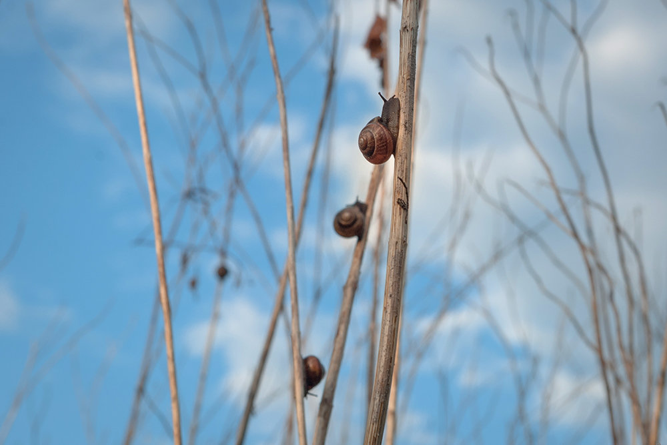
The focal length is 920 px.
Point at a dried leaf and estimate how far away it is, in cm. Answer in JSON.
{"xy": [377, 39], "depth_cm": 60.2}
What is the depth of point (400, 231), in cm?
33.6
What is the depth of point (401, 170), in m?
0.336
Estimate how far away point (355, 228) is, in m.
0.450
